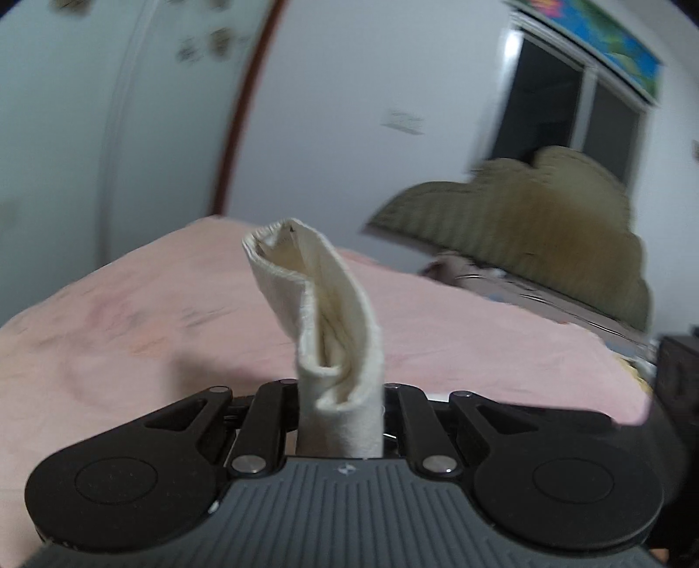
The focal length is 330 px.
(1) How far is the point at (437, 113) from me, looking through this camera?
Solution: Approximately 1.369 m.
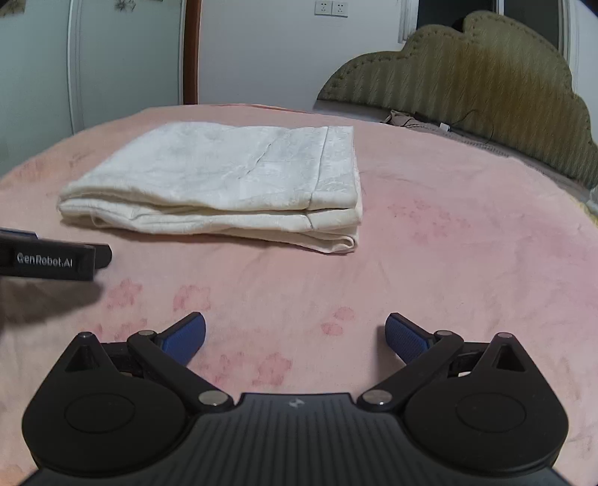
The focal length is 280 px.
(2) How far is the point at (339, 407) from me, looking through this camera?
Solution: Approximately 0.055 m.
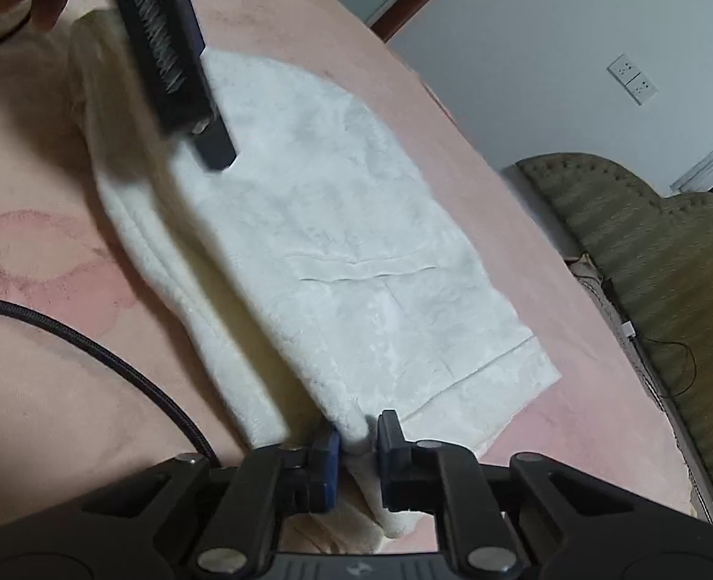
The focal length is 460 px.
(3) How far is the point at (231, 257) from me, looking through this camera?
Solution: Approximately 0.140 m.
